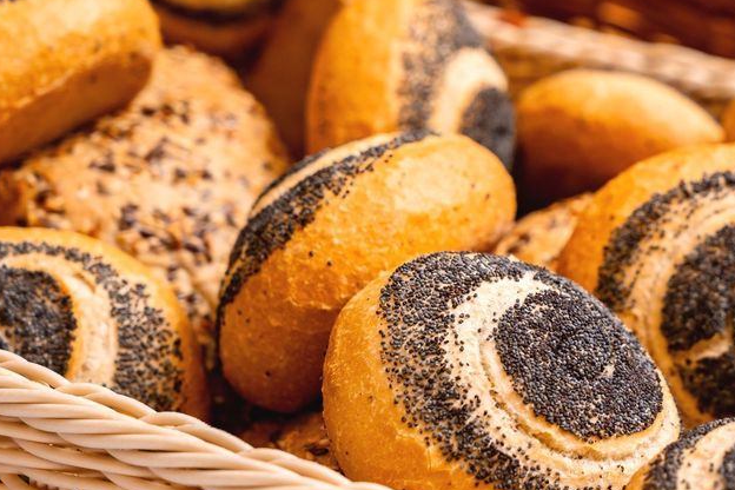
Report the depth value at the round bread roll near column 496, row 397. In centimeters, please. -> 61.5 centimeters.
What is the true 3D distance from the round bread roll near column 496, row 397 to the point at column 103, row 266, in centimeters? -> 15.4 centimeters.
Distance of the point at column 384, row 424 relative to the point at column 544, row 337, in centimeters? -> 5.1 centimeters.
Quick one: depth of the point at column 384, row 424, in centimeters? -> 61.5 centimeters.
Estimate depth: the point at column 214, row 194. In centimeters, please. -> 76.4 centimeters.
